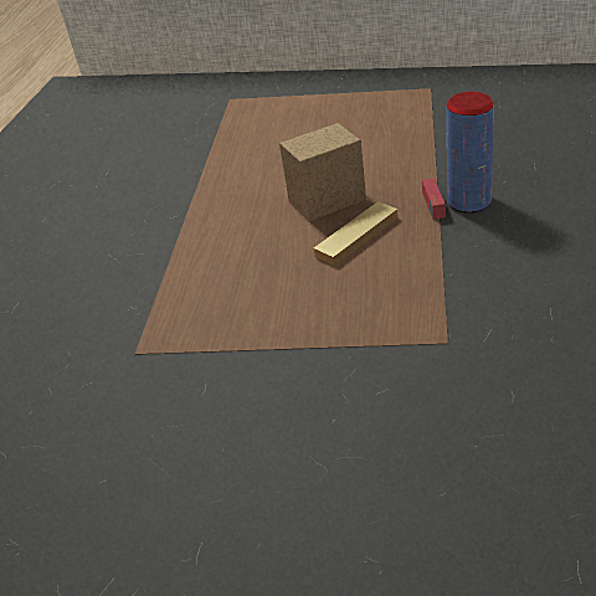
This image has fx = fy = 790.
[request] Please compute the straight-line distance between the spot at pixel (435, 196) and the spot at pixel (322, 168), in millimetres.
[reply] roughly 137 millimetres
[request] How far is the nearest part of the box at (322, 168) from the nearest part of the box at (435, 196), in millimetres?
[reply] roughly 70 millimetres
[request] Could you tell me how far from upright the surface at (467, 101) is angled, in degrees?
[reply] roughly 90°
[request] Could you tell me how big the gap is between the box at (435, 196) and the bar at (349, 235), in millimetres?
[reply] roughly 39 millimetres
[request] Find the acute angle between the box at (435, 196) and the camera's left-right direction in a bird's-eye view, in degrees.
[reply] roughly 85°
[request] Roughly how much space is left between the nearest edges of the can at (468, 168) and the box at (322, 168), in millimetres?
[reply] roughly 100 millimetres
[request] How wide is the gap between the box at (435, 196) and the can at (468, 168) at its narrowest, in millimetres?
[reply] roughly 9 millimetres
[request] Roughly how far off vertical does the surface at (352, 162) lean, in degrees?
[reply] roughly 0°
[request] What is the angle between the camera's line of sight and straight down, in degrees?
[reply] roughly 51°
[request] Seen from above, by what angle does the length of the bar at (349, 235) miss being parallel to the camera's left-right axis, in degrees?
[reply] roughly 46°
